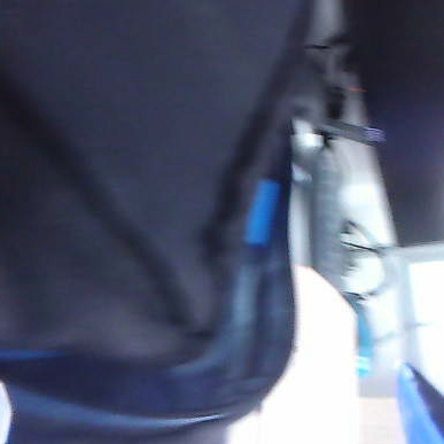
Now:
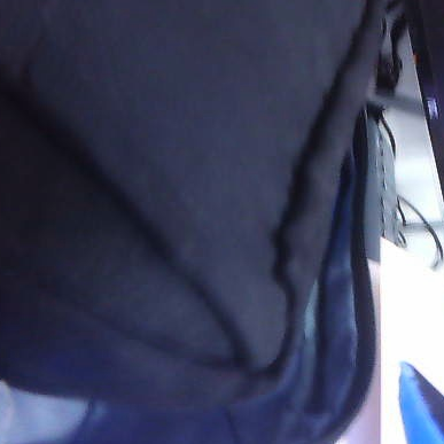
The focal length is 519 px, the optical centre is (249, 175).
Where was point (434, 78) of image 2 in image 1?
[379, 110]
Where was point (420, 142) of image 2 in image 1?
[371, 169]
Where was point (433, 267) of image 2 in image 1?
[384, 289]
